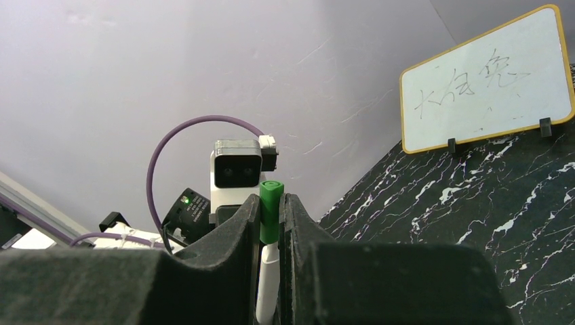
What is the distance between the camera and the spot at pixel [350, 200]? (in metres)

It's 0.741 m away.

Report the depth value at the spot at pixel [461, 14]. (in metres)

It's roughly 0.699 m from the lens.

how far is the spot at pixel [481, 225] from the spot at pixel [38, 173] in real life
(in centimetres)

About 88.4 cm apart.

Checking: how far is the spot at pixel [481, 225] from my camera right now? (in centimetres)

Its depth is about 44.6 cm.

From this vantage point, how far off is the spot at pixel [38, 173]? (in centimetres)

It's about 65.4 cm away.

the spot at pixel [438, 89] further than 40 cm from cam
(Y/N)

Y

